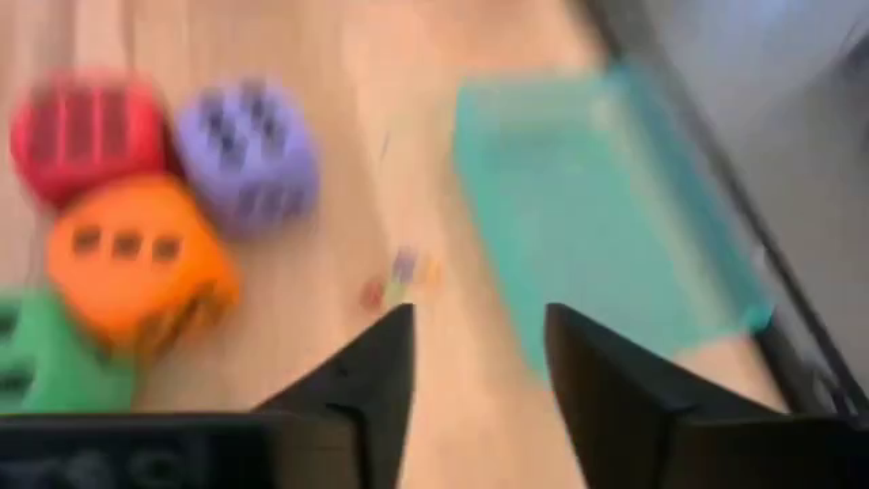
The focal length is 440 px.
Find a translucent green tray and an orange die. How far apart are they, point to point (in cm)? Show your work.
Translucent green tray: at (602, 223), depth ≈ 41.4 cm
Orange die: at (140, 269), depth ≈ 24.5 cm
Gap across the image ≈ 32.5 cm
Depth gap = 41.4 - 24.5 = 16.9 cm
Straight-line distance = √(gap across the image² + depth gap²) = √(32.5² + 16.9²) = 36.6 cm
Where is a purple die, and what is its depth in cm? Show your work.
Location: (246, 144)
Edge pixels: (222, 90), (275, 224)
Span in the image = √((275 - 222)² + (224 - 90)²) = 144 px
Real span ≈ 10.2 cm
Distance from the camera = focal length · real span / span in the image = 440 · 10.2 / 144 = 31.2 cm
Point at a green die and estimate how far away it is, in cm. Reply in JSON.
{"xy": [61, 378], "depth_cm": 22.2}
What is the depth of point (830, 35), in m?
2.128
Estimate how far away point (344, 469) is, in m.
0.053
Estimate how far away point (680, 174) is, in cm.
39.8
